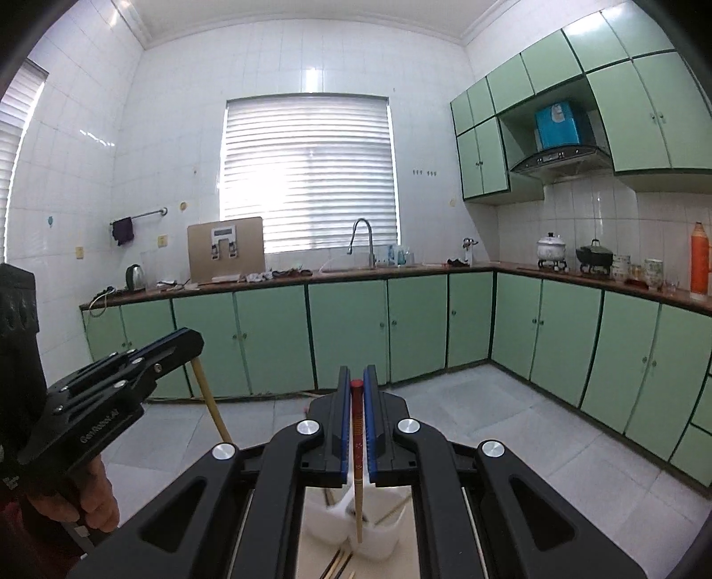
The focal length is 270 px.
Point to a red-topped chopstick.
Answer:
(357, 446)

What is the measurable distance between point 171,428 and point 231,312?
2.735 feet

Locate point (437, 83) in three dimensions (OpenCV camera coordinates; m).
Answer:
(0.827, -2.227, 2.025)

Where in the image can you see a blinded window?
(307,174)

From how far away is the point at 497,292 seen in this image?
1.865 metres

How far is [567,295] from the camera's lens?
120.7 centimetres

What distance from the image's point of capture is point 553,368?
1.325 metres

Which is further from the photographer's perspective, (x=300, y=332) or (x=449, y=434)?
(x=300, y=332)

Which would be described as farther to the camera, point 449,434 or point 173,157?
point 173,157

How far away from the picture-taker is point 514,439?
1.092 m

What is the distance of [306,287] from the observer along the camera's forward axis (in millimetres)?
1573

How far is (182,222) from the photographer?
5.850 feet

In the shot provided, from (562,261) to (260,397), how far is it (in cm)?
225.9

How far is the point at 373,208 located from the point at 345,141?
24.66 inches

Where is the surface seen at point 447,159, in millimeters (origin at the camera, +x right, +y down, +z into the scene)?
(855, -1333, 2191)

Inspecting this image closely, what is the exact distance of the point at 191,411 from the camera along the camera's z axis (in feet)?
4.794

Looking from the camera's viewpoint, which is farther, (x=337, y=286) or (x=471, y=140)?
(x=471, y=140)

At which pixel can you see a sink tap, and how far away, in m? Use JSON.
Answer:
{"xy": [371, 254], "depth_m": 2.053}

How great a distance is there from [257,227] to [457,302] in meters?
1.446

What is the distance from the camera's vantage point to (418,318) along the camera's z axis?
174.8 centimetres
